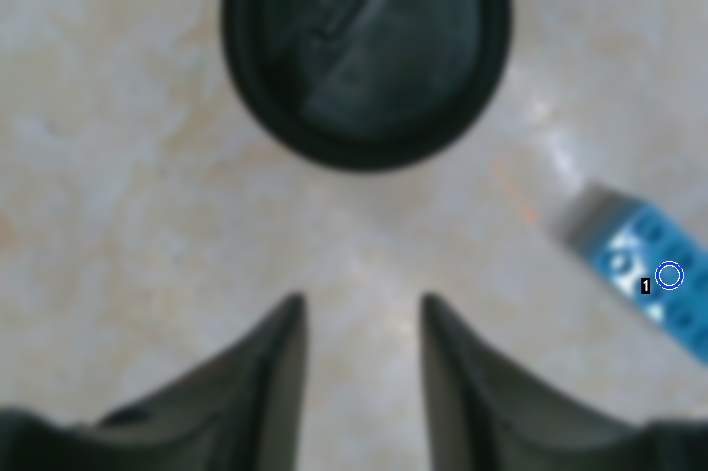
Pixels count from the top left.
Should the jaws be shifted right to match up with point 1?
Yes.
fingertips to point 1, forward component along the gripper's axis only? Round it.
Around 4 cm.
